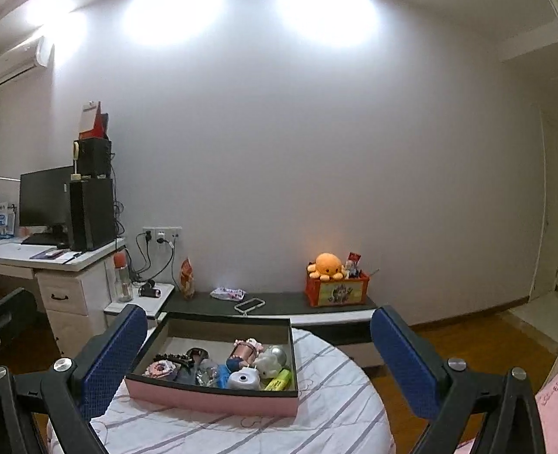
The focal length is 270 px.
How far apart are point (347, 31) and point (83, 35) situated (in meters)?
1.838

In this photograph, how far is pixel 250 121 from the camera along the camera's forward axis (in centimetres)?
140.6

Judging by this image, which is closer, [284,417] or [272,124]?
[284,417]

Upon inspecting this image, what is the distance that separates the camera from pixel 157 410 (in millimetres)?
317

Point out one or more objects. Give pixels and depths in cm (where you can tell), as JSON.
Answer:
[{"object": "striped bed cover", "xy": [245, 447], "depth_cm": 27.4}, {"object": "white desk", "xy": [13, 253]}, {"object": "dark hair clip", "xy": [175, 358], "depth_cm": 43.5}, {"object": "low dark shelf", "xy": [275, 304], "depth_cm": 142.1}, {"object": "pink-sided box", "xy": [209, 398], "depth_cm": 33.2}, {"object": "phone case", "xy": [248, 304], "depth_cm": 140.2}]

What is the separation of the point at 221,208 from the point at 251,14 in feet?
4.112

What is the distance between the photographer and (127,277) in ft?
3.992

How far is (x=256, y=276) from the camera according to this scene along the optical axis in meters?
1.557

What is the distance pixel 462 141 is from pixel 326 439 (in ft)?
6.725

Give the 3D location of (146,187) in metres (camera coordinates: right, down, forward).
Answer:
(-0.755, -0.231, 1.397)

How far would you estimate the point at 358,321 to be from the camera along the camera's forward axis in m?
1.265

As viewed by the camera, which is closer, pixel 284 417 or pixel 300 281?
pixel 284 417

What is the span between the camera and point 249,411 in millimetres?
338

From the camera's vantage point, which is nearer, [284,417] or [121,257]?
[284,417]

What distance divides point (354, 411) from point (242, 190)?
1268 millimetres

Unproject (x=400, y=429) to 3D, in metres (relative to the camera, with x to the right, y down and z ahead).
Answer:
(0.595, 0.930, 0.889)

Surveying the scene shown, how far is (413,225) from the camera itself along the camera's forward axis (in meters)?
1.624

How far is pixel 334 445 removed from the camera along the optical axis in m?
0.278
